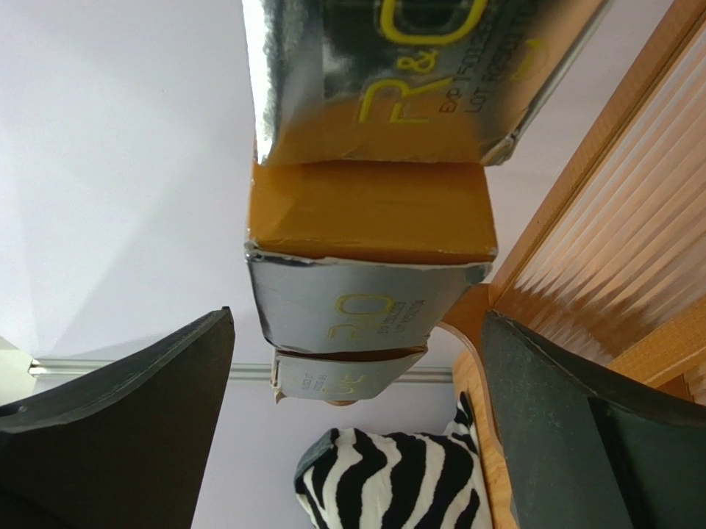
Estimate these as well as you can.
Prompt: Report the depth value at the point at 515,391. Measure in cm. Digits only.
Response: 11.3

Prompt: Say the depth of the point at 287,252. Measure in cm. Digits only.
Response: 7.7

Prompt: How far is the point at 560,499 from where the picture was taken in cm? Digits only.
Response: 8.9

